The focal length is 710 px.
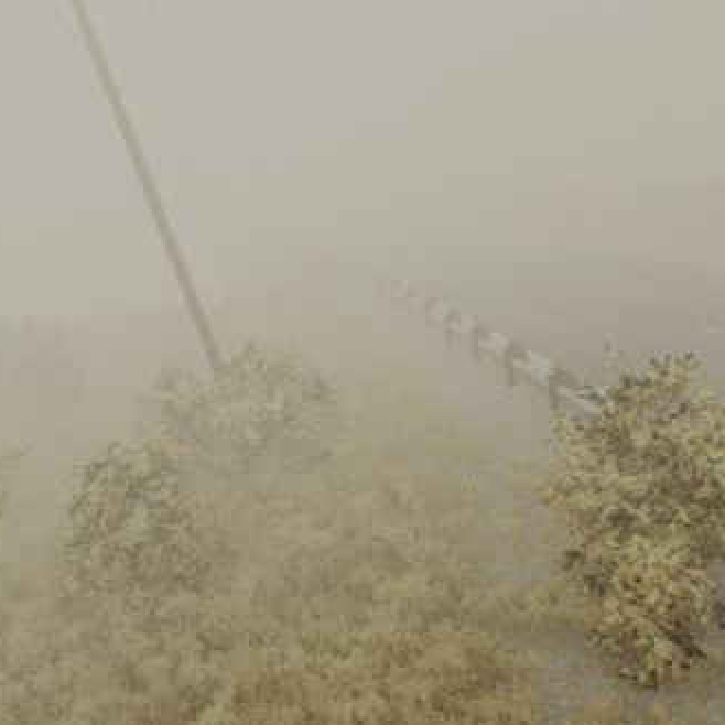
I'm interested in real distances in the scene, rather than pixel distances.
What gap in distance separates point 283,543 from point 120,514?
2.51 meters

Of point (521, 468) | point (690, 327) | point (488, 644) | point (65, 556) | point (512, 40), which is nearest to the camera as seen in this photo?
point (488, 644)

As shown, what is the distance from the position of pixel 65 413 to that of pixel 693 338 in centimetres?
1591

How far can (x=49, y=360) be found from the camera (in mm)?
19824

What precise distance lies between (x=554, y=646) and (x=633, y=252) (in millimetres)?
20086

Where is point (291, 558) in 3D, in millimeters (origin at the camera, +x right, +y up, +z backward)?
(-1122, -2940, -10638)

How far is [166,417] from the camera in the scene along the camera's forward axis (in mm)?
13656

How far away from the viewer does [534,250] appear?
1123 inches

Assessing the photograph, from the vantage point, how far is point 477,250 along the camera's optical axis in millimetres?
31069

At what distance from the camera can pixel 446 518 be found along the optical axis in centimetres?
996

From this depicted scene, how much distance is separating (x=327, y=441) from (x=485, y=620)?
18.9ft

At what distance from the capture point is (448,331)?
19.2 m

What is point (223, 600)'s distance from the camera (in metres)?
9.56

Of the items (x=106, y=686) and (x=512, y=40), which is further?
(x=512, y=40)

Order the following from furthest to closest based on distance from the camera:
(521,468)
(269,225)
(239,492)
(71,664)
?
1. (269,225)
2. (239,492)
3. (521,468)
4. (71,664)

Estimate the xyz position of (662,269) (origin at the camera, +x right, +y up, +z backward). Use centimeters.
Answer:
(841, 271, -2163)

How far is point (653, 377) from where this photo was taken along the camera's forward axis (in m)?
7.24

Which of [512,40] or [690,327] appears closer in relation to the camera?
[690,327]

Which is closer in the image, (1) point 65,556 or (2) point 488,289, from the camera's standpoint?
(1) point 65,556
